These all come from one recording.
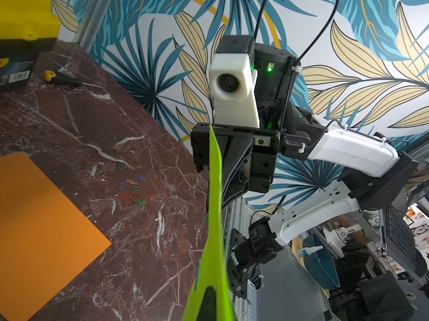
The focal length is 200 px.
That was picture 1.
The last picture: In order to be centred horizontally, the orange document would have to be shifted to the right.
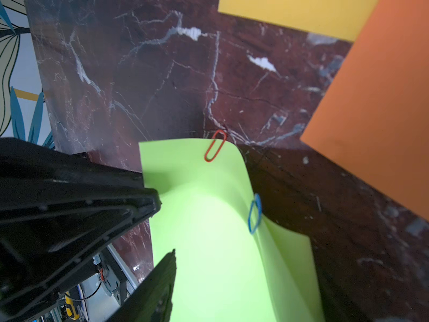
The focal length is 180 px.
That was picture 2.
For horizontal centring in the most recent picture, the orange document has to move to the left.
